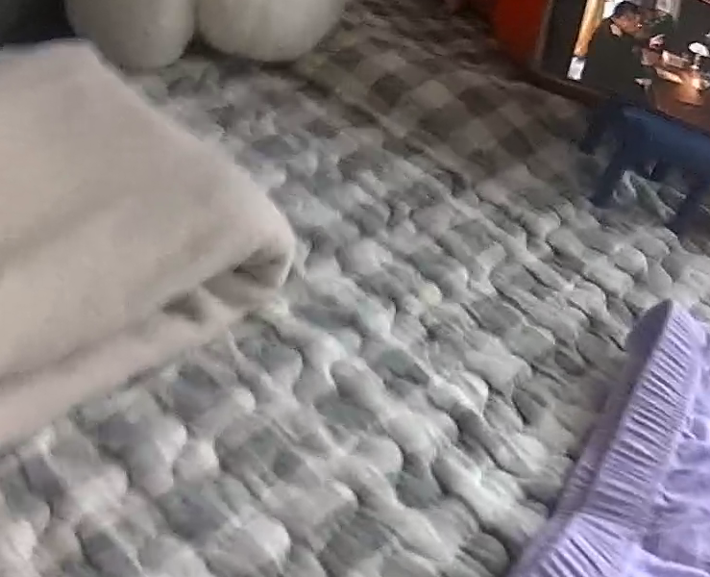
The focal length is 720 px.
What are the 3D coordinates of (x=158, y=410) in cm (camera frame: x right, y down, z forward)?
(-6.3, 3.7, 21.9)

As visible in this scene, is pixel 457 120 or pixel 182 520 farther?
pixel 457 120

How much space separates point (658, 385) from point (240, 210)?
16.9 centimetres

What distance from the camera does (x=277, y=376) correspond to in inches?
9.46

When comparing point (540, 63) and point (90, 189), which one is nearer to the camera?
point (90, 189)

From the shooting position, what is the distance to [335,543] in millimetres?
198

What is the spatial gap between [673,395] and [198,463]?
18.1cm

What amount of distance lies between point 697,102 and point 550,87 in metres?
0.122

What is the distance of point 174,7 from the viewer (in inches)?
13.87

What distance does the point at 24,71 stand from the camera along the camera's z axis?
26.0cm

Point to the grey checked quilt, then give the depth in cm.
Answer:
(291, 389), 23.7 cm

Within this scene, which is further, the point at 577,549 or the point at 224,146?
the point at 224,146

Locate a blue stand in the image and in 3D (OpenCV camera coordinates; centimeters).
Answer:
(664, 147), at (16.2, -8.1, 35.5)

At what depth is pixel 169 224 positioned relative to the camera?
0.214 meters

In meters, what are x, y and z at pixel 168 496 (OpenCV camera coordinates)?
(-0.054, 0.058, 0.195)

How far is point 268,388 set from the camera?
236 millimetres

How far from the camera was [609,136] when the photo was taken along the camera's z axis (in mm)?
416

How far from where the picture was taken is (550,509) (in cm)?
22.5

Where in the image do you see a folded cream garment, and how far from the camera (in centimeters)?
(3, 301), 18.0 centimeters

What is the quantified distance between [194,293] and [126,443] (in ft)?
0.171
